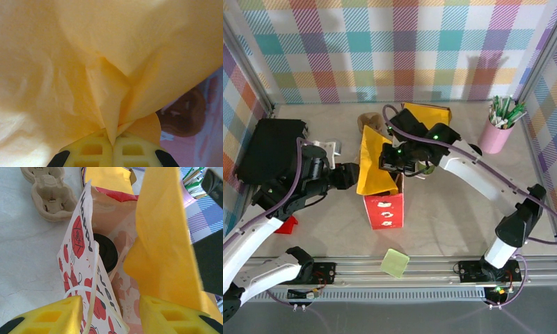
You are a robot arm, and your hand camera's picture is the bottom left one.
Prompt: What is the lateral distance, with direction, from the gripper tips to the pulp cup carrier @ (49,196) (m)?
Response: left: 0.163

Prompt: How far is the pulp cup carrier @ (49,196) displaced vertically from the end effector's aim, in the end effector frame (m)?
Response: up: 0.043

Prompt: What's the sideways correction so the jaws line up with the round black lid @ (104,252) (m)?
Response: left: 0.010

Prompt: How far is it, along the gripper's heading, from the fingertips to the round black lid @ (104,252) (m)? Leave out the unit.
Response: 0.173

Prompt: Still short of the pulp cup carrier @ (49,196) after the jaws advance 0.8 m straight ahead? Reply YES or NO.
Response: NO

